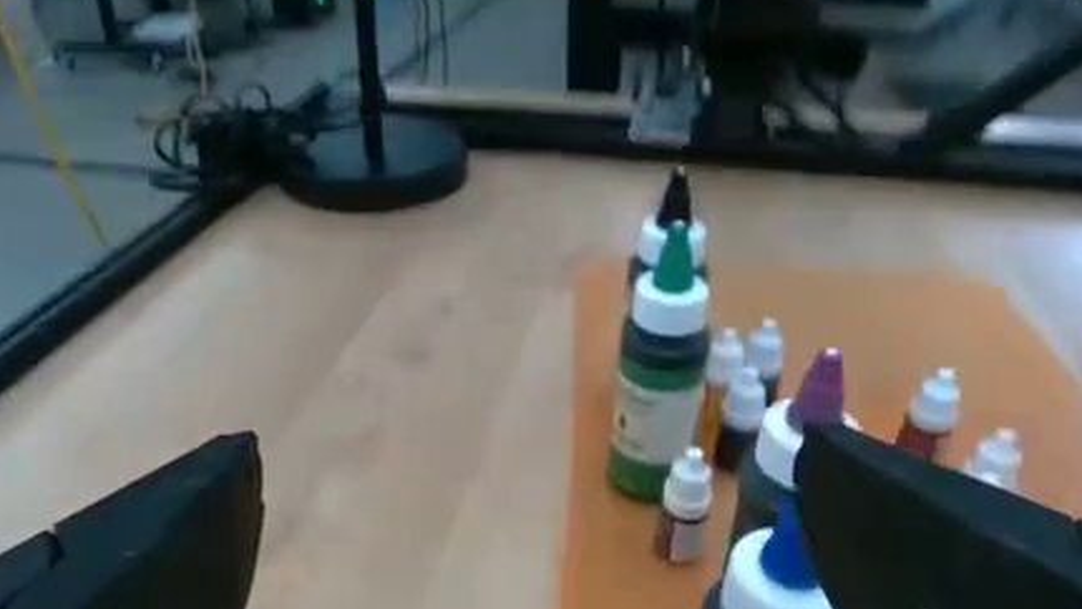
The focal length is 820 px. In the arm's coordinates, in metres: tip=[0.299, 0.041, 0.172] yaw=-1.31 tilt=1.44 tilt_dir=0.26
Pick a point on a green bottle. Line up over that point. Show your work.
Green bottle: pixel (665, 383)
Where the gripper would land: below the image
Gap right in the image: about 0.071 m
Gap up in the image: about 0.177 m
Image right, in the arm's axes = (cos(yaw), sin(yaw)) = (cos(-1.31), sin(-1.31)) = (0.258, -0.966)
Image up, in the arm's axes = (-sin(yaw), cos(yaw)) = (0.966, 0.258)
Move = gap right * image right + gap up * image up = 0.071 * (0.258, -0.966) + 0.177 * (0.966, 0.258) = (0.189, -0.023) m
Target = tip + move = (0.299, 0.041) + (0.189, -0.023) = (0.488, 0.018) m
Length of the move = sqrt(0.189^2 + (-0.023)^2) = 0.190 m
Already lined up (within 0.02 m)? 0.190 >= 0.02, so no
